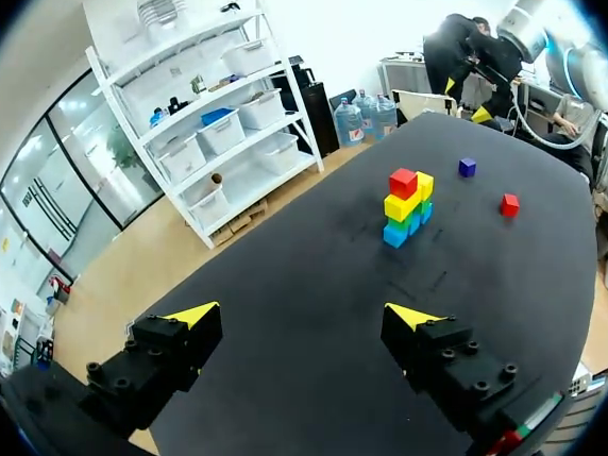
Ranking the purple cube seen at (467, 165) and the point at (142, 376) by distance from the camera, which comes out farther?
the purple cube seen at (467, 165)
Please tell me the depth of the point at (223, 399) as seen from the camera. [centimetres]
about 24.0 cm
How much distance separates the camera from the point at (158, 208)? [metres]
about 2.401 m
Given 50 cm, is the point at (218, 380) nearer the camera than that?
yes
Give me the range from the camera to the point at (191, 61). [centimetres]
about 119.9 cm
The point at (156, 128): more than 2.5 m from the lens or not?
no
